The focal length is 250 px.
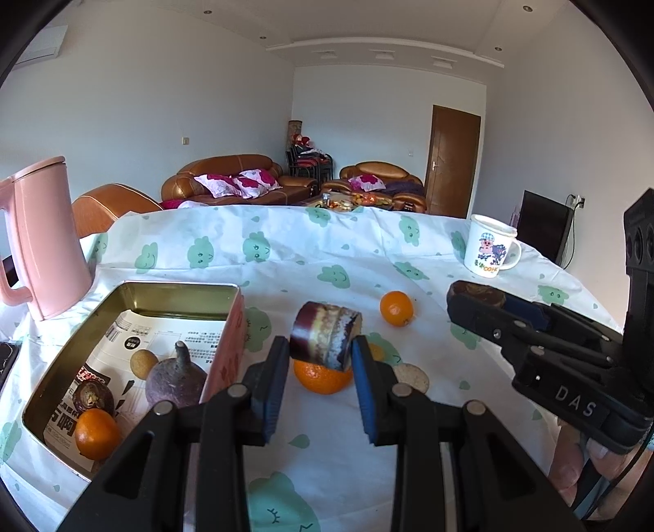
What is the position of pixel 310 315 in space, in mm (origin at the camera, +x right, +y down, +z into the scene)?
(-5, 17, 121)

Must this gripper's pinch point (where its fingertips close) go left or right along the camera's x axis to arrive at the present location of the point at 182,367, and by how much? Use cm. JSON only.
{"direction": "left", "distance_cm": 8.6}

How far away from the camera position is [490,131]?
2880 mm

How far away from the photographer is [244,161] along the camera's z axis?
2969mm

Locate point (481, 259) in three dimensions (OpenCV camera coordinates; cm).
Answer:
(28.8, -3.7, 37.9)

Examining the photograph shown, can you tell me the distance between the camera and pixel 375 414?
0.070 m

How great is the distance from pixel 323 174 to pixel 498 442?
435.3 cm

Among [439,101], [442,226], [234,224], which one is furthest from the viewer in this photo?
[439,101]

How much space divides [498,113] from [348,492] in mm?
4607

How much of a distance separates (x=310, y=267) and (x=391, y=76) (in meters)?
4.705

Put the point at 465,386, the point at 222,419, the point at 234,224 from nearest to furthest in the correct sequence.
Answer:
the point at 222,419 → the point at 465,386 → the point at 234,224

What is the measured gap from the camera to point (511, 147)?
7.818ft

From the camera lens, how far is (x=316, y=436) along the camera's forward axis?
14.6cm

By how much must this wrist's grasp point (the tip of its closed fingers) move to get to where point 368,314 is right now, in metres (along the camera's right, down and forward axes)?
(0.053, 0.004, 0.142)

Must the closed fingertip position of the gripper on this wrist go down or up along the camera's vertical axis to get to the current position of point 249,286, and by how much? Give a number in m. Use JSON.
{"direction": "up", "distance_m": 0.027}

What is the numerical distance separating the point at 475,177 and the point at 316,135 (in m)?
2.986

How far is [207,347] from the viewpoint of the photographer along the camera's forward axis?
20.9 centimetres

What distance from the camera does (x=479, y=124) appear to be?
3.063 meters

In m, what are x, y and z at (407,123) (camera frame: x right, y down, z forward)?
(1.502, -2.690, 3.508)

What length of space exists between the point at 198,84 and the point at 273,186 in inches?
68.18

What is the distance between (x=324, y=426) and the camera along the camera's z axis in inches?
6.06

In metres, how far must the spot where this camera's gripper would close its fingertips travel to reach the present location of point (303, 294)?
0.171

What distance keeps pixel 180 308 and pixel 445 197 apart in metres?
4.595

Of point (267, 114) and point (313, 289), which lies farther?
point (267, 114)

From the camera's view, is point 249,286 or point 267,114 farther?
point 267,114

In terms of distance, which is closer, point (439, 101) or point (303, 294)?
point (303, 294)

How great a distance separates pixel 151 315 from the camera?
232 mm
